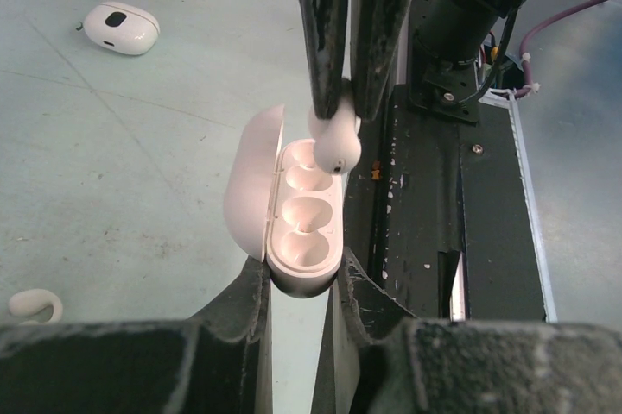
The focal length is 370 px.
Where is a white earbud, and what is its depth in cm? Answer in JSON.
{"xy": [29, 301], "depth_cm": 19.1}
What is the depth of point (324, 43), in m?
0.075
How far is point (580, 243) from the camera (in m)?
0.297
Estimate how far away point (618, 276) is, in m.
0.287
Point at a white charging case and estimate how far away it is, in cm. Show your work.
Pixel: (284, 197)
Opposite edges: (237, 150), (340, 263)
Size in the image = sqrt((340 - 237)^2 + (263 - 150)^2) = 153 px
Actual size ≈ 5.0 cm
Distance = focal length * actual size / size in the image = 370 * 5.0 / 153 = 12.1 cm
